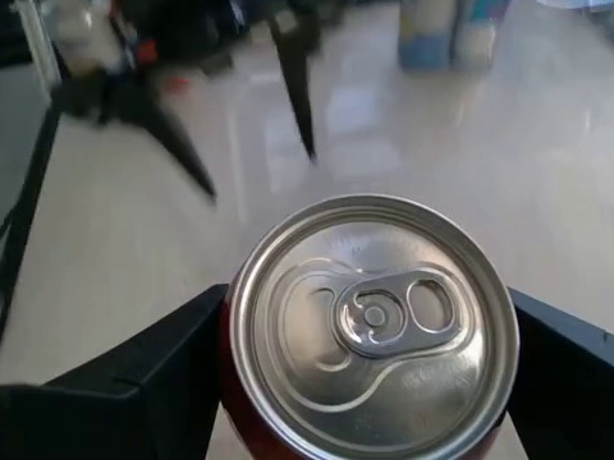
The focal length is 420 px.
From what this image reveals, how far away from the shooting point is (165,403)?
6.9 cm

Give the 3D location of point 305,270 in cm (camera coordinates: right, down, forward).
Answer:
(0.0, 0.9, 9.2)

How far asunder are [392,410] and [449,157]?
1.303 ft

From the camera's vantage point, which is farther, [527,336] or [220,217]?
[220,217]

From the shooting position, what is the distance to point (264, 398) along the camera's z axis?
0.260ft

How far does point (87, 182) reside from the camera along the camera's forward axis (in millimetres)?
469

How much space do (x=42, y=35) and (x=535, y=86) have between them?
629 mm

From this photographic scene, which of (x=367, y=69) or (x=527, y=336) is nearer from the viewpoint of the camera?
(x=527, y=336)

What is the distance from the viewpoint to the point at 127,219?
1.418ft

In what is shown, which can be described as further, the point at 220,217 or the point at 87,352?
the point at 220,217

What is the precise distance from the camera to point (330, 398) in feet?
0.27

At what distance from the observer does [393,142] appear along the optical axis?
0.46m

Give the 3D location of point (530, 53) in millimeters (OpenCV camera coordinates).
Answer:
(286, -227, 522)

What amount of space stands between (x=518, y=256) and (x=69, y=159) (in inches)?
19.54

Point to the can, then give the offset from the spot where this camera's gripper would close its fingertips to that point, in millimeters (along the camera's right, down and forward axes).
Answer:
[369, 318], offset (0, 0, -22)

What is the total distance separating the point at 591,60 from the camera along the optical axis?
502 millimetres

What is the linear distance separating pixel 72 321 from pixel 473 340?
381mm

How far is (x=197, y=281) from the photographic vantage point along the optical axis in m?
0.38
